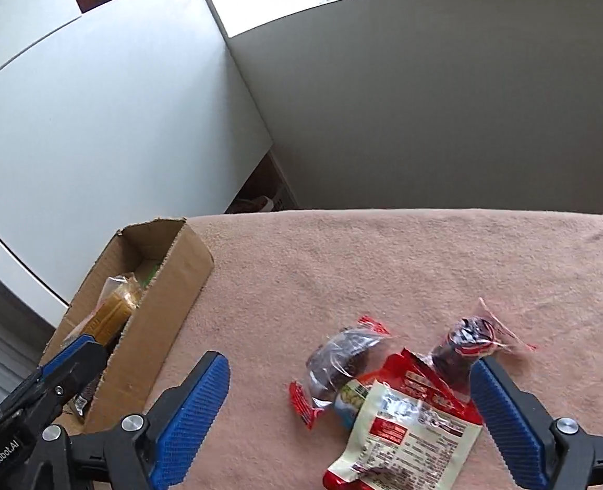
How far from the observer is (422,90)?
58.6 cm

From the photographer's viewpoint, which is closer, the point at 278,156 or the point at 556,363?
the point at 556,363

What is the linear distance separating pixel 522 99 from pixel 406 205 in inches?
16.70

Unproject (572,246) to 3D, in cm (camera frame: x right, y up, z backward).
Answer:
(22.5, 0.4, -19.9)

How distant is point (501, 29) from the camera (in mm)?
416

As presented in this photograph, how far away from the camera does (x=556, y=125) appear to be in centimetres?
49.2

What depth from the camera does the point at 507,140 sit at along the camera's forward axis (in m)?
0.578

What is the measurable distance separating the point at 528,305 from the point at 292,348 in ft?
0.611

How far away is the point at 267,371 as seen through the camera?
0.793 ft

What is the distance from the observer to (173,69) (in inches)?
21.26

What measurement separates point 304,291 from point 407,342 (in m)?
0.104

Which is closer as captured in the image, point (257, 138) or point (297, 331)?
point (297, 331)

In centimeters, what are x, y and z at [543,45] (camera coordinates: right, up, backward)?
(43.6, 39.9, -39.2)

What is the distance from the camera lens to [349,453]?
164 millimetres

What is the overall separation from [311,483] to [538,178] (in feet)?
2.541

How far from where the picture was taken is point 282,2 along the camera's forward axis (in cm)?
91.2

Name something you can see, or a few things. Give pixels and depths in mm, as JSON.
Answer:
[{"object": "red-and-white pouch", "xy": [406, 440], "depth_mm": 154}, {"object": "pink cloth", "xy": [502, 278], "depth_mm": 212}]

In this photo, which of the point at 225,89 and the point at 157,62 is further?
the point at 225,89
